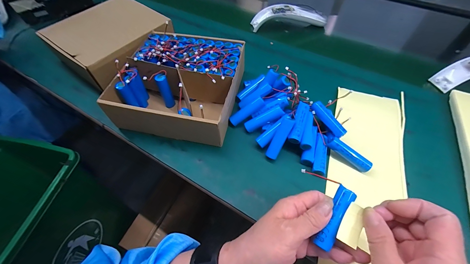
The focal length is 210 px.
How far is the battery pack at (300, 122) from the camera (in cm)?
33.2
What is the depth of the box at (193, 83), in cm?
38.7
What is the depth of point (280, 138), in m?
0.323
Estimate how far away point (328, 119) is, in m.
0.331
